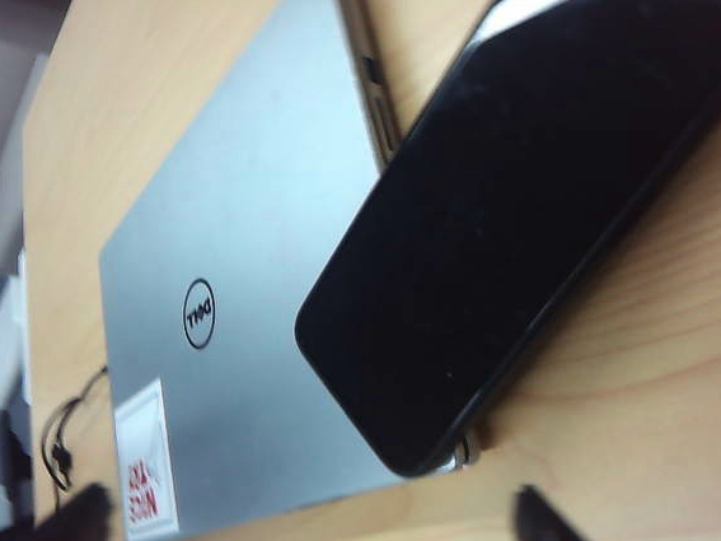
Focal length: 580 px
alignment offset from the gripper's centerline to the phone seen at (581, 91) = right: 2.6 inches, up: 1.6 inches
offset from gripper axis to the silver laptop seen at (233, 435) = left: 2.5 inches, down: 5.5 inches
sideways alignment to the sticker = left: 5.5 inches
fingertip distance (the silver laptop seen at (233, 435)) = 8.3 inches
